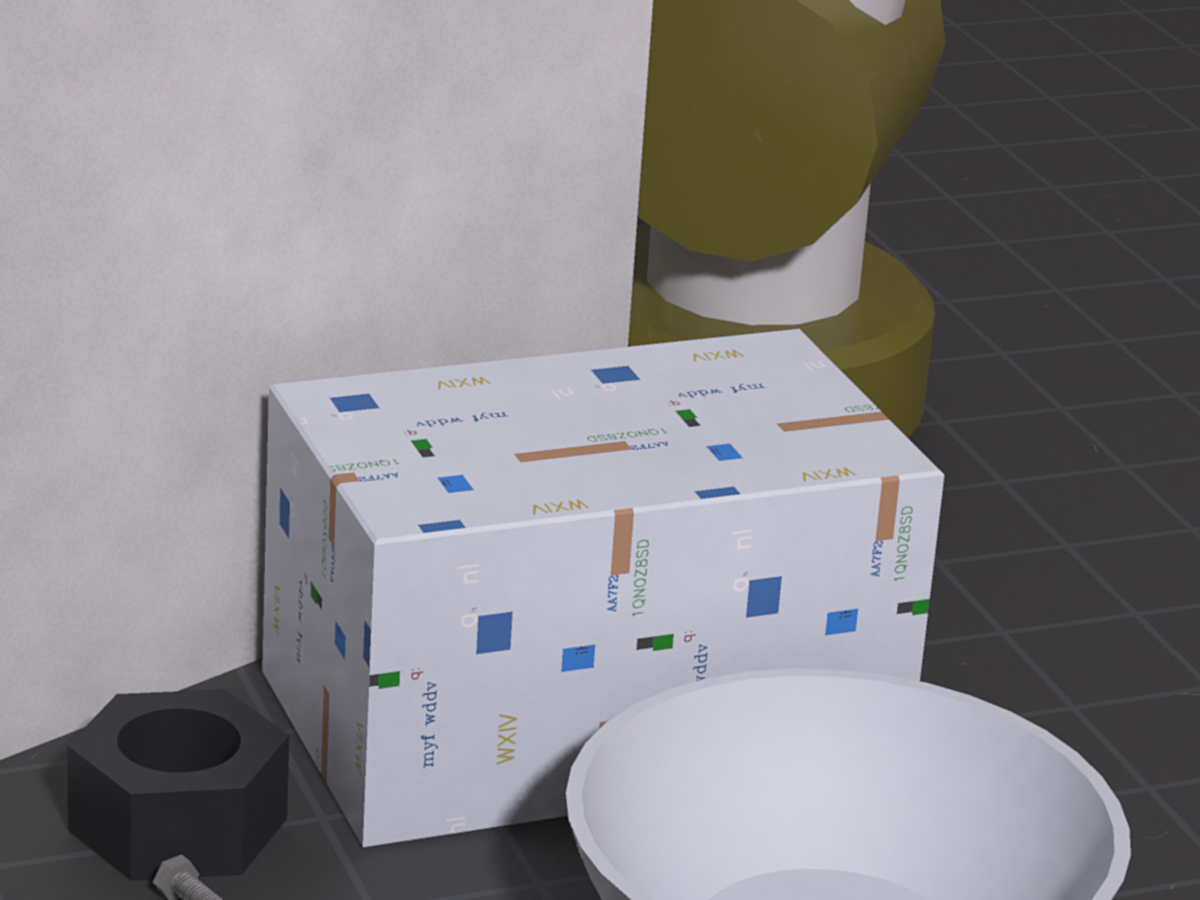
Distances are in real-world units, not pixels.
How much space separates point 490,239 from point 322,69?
2.80 inches

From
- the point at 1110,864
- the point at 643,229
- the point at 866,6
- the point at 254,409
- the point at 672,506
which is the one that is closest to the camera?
the point at 1110,864

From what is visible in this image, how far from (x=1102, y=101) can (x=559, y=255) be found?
377 mm

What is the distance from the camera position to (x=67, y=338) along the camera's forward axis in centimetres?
70.5

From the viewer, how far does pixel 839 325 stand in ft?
2.866

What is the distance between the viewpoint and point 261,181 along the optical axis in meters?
0.726

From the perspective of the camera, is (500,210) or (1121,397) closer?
(500,210)

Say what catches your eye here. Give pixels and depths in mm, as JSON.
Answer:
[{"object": "box", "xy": [571, 559], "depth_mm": 700}]

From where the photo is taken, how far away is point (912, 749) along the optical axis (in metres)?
0.715

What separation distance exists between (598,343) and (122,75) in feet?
0.548

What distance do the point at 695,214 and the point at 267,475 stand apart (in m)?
0.150

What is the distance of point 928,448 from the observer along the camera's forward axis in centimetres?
89.4

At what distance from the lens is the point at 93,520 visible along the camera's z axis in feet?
2.389

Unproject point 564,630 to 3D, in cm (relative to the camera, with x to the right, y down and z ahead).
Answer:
(-0.7, 3.6, 70.7)

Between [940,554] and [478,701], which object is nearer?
[478,701]

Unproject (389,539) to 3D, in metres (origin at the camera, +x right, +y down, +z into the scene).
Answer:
(-0.041, 0.017, 0.683)

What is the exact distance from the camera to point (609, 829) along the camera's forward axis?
68.3 cm

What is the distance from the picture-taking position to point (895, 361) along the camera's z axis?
2.857 ft
